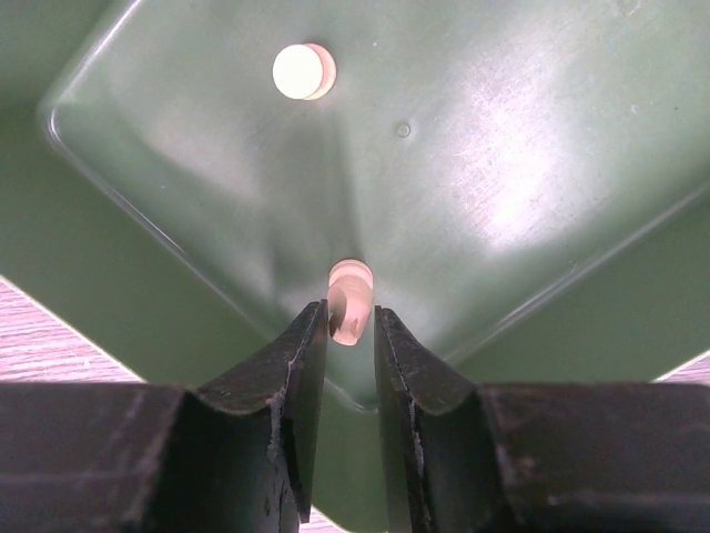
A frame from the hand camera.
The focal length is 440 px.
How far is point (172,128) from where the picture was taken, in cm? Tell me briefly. Relative to the camera, point (172,128) sits at a depth of 14.8 cm.
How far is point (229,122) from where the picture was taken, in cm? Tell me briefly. Relative to the camera, point (229,122) sits at a depth of 14.7 cm.
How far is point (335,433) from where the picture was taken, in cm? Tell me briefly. Relative to the camera, point (335,433) sits at a depth of 17.5 cm.
